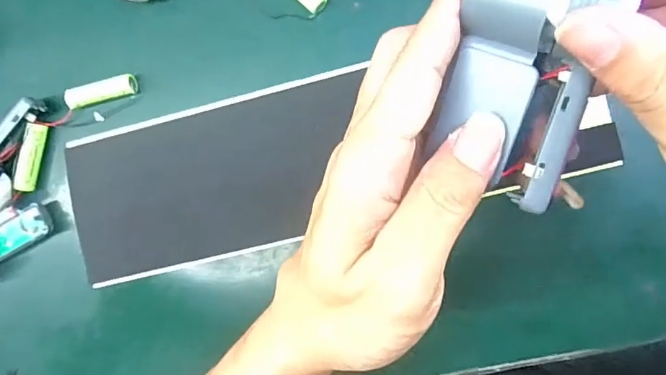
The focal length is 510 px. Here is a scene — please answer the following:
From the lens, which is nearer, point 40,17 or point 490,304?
point 490,304

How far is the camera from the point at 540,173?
0.18 m

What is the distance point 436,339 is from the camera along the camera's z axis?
35.6 centimetres

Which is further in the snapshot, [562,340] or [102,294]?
[102,294]

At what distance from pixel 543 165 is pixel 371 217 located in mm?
64

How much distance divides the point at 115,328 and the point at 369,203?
287 millimetres

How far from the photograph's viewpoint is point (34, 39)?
398 mm

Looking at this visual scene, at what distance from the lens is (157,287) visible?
0.37m

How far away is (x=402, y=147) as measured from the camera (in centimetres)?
17.9

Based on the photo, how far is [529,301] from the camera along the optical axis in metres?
0.35

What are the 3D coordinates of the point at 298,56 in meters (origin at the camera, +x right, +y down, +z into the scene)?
(-0.024, -0.094, 0.359)

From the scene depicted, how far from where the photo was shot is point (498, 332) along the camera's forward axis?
1.155 ft

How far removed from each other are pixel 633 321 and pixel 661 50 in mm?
237

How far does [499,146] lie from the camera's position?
0.18 metres

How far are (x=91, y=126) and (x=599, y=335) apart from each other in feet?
1.25

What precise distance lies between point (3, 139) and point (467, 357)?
0.36 meters

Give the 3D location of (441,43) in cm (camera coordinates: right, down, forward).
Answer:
(3.8, -5.1, 17.7)

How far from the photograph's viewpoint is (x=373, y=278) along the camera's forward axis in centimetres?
17.6

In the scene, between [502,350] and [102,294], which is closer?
[502,350]

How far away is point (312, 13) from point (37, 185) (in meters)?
0.24

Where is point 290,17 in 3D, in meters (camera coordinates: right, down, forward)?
(-0.030, -0.119, 0.351)
